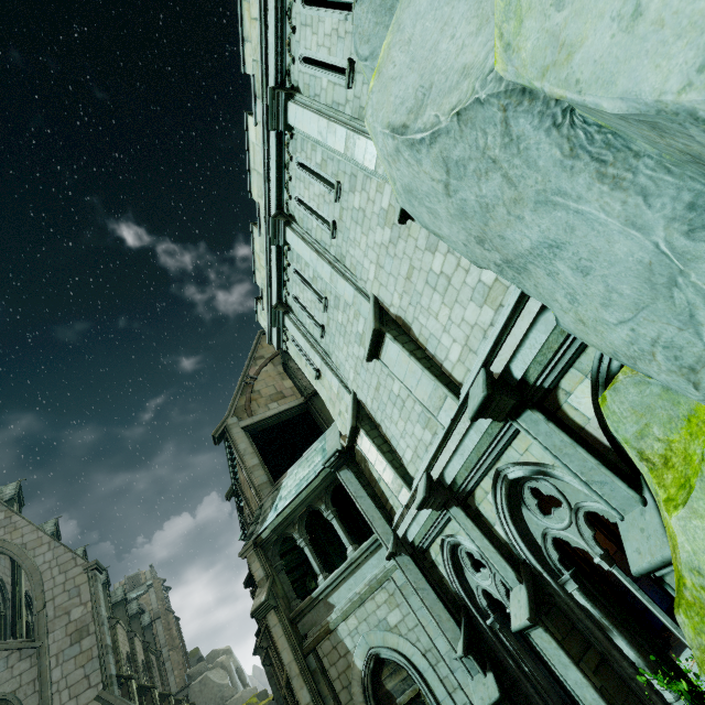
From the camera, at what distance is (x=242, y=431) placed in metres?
16.4

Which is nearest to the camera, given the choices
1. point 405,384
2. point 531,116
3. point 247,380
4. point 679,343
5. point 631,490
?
point 531,116

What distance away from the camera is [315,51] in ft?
25.3

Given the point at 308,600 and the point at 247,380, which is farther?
the point at 247,380

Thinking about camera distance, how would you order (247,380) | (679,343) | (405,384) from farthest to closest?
(247,380) → (405,384) → (679,343)

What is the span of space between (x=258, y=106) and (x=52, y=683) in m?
21.2

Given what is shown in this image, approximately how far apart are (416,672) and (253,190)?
14.9 metres

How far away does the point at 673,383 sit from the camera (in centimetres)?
326

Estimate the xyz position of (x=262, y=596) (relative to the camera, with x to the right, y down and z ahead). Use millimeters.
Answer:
(-2792, 7587, 10961)

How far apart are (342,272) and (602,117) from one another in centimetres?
739

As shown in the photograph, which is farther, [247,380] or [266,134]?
[247,380]

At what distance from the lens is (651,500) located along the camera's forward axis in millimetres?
4148

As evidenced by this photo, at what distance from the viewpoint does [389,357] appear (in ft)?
24.9

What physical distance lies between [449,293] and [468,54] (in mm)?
3669

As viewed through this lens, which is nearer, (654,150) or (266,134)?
(654,150)

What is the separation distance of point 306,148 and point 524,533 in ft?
33.0

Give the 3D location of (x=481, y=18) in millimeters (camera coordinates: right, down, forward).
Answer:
(1000, -2584, 2725)

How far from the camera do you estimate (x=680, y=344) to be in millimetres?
2922

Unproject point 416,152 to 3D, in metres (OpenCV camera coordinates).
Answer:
(0.65, -2.03, 3.58)

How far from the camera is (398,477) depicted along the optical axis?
873 cm

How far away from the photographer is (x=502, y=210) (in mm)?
3363

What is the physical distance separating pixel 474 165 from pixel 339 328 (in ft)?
24.1

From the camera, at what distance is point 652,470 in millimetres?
3588
